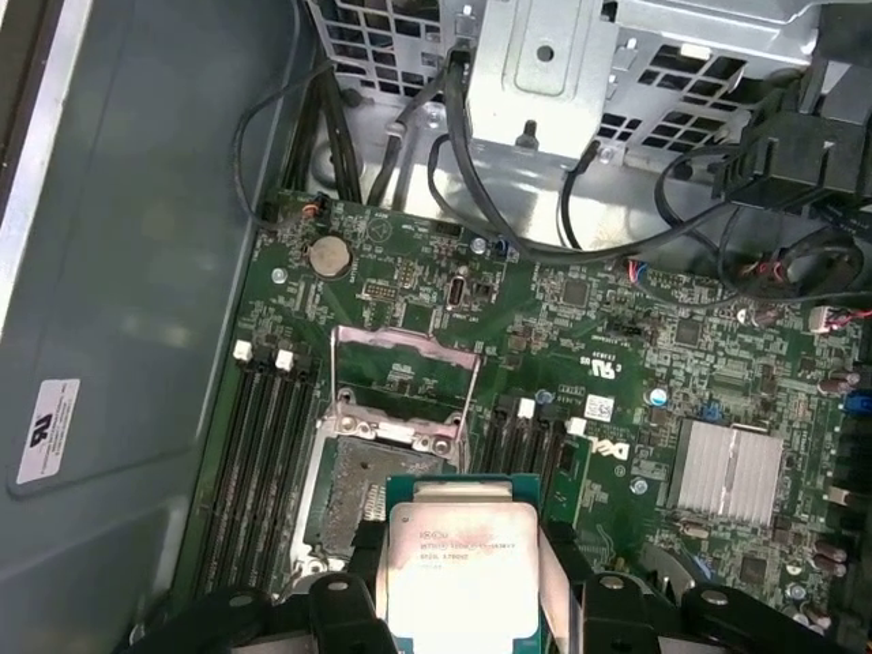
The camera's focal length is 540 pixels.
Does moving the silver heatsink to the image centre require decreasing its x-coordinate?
yes
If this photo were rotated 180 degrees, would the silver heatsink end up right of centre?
no
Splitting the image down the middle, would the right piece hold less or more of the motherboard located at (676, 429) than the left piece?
more
